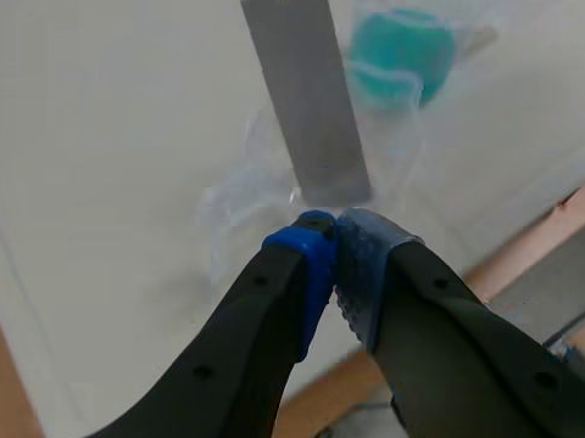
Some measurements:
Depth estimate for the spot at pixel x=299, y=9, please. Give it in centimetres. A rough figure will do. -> Roughly 24 centimetres.
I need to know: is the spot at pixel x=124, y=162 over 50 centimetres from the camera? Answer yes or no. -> no
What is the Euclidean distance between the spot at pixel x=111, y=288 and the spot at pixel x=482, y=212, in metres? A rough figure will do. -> Looks like 0.25 metres.
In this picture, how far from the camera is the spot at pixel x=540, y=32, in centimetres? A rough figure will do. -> It's about 39 centimetres away.
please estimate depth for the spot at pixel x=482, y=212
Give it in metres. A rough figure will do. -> It's about 0.32 metres away.
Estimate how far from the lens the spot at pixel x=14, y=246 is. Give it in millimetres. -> Depth: 315 millimetres.
